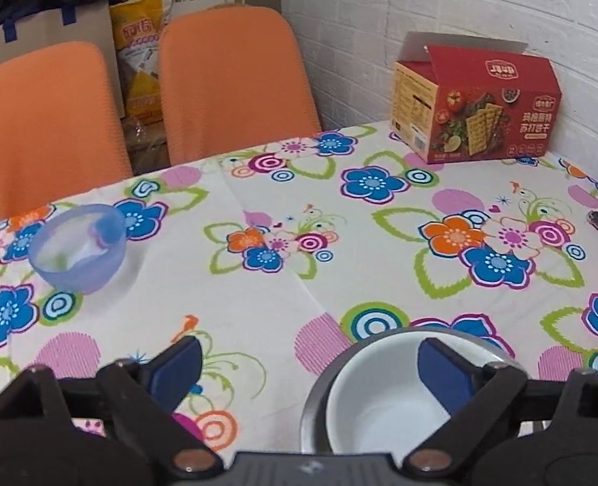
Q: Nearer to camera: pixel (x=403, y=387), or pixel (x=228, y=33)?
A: Pixel (x=403, y=387)
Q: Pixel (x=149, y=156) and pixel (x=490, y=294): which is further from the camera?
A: Pixel (x=149, y=156)
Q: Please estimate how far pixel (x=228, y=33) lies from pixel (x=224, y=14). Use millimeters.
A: Approx. 50 millimeters
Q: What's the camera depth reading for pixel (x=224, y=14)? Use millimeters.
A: Approx. 838 millimeters
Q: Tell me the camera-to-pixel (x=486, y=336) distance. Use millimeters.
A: Approx. 287 millimeters
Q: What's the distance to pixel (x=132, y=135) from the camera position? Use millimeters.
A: Approx. 1051 millimeters
